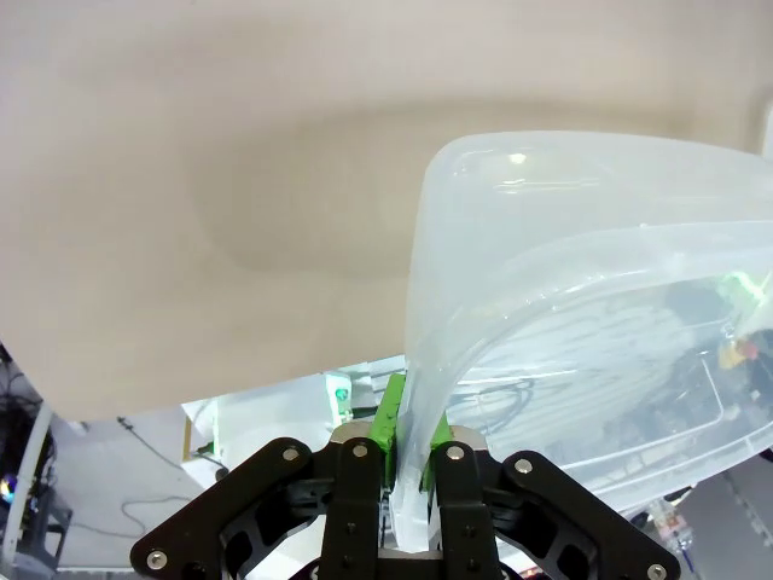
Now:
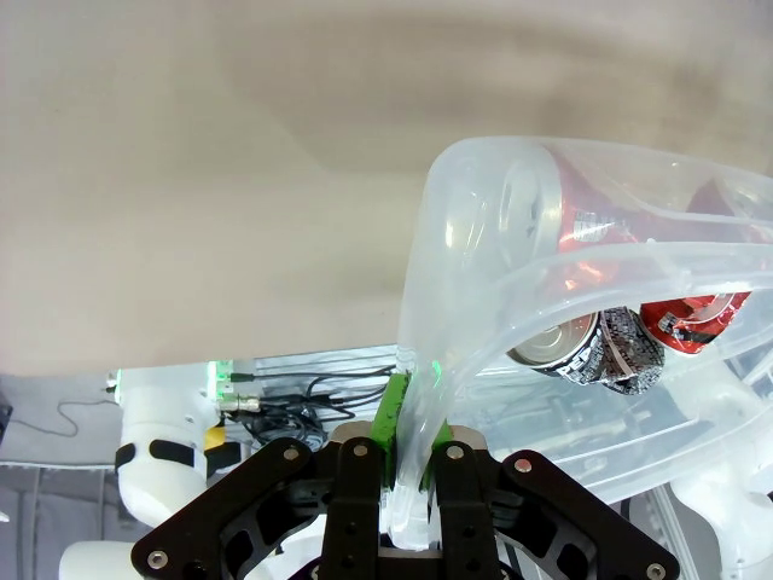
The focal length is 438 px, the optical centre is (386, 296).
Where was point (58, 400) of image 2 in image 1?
[121, 500]
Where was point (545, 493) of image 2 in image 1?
on the gripper
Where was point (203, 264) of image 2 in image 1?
[371, 204]
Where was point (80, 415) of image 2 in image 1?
[146, 514]
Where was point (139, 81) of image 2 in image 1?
out of view
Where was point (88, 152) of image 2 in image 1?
[236, 51]
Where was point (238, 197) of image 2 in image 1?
[420, 106]
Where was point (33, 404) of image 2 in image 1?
[94, 506]
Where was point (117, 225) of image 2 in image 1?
[264, 153]
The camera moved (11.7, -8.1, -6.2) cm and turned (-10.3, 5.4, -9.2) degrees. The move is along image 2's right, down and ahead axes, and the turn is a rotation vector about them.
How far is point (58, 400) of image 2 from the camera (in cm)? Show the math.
In image 1: (121, 500)
Lens distortion: too large to triangulate
Depth ≈ 183.3 cm
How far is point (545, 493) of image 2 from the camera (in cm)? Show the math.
In image 1: it moves with the camera, so can't triangulate
Depth ≈ 9.8 cm
